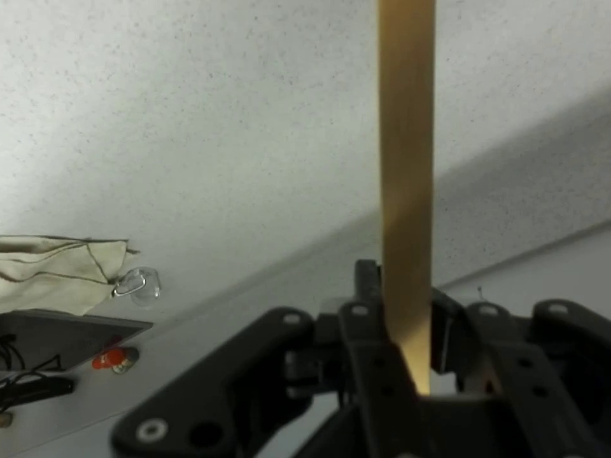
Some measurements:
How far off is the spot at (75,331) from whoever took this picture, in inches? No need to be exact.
Depth: 28 in.
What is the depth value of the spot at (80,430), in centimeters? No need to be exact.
86 cm from the camera.
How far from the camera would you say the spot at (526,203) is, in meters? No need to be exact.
Somewhere near 0.47 m.
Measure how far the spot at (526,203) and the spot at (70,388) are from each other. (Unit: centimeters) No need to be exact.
My estimate is 88 cm.
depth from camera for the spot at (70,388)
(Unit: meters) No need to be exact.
Close to 0.91 m.
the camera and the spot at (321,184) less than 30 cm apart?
no
